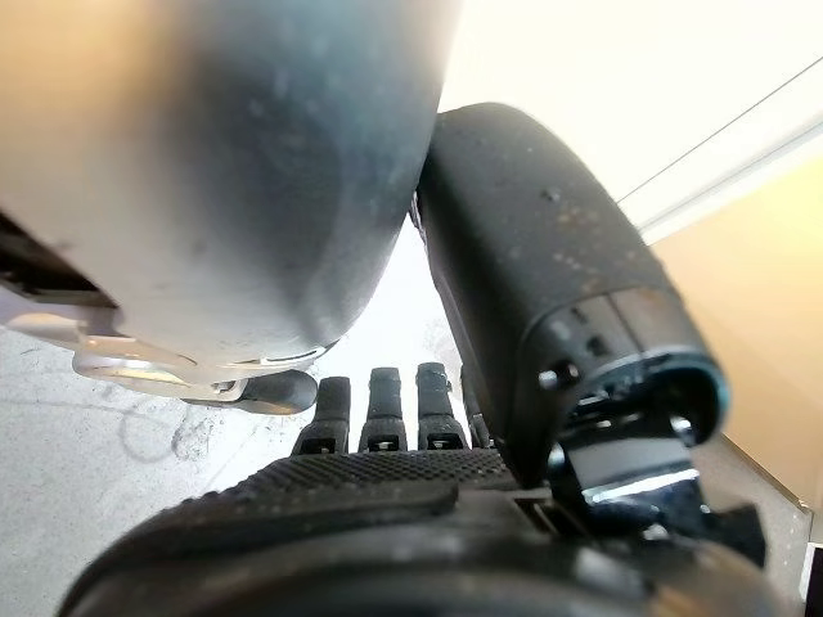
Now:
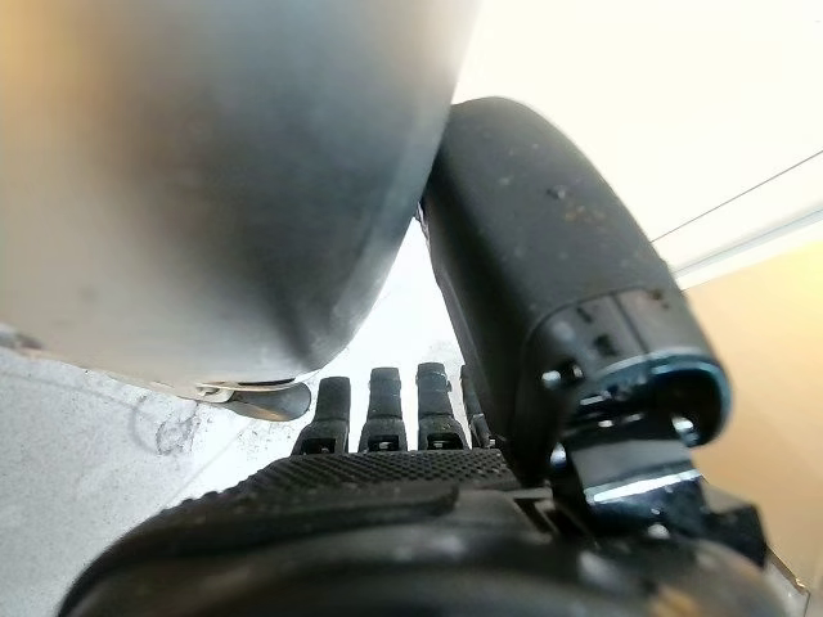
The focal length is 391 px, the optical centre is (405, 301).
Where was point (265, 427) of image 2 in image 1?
[277, 421]
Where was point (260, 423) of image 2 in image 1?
[271, 418]
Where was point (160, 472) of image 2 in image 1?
[181, 477]
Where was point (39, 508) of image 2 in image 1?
[68, 527]
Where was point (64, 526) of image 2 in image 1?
[96, 540]
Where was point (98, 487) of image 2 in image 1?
[123, 499]
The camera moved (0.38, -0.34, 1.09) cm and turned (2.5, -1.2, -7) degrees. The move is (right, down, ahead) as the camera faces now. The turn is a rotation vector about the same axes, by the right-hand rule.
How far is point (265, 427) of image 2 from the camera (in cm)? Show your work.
In image 1: (277, 421)
Lens distortion: small
Without the rotation = (277, 421) rotated by (-2.5, 1.2, 7) degrees = (270, 423)
Disparity in x = 270 - 265 = 5 px, too small to triangulate
Estimated depth: about 68.3 cm
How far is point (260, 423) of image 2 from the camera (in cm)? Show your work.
In image 1: (271, 418)
Lens distortion: small
Without the rotation = (271, 418) rotated by (-2.5, 1.2, 7) degrees = (264, 419)
Disparity in x = 264 - 260 = 4 px, too small to triangulate
Estimated depth: about 68.2 cm
